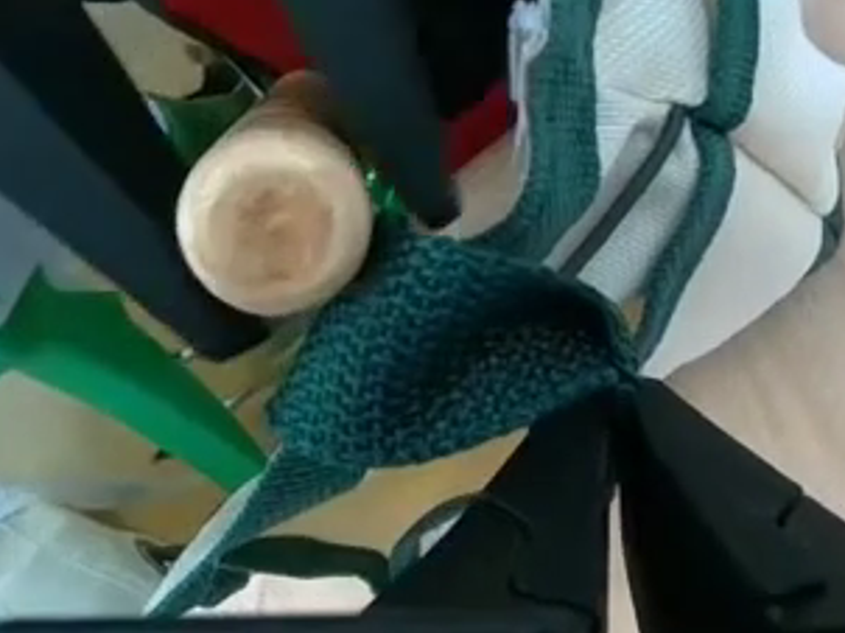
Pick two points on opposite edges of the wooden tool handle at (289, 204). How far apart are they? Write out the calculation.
Real size ~ 1.9 cm
Edge pixels: (204, 285), (348, 149)
Size in pixels = sqrt((348 - 204)**2 + (285 - 149)**2) = 198 px
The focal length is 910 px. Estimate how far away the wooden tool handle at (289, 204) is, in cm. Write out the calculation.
Depth = focal length * real size / size in pixels = 910 * 1.9 / 198 = 8.7 cm
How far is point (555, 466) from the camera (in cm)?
8.1
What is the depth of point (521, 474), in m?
0.08
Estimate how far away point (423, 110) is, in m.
0.09
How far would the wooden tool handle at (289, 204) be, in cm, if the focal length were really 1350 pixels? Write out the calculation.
Depth = focal length * real size / size in pixels = 1350 * 1.9 / 198 = 13.0 cm
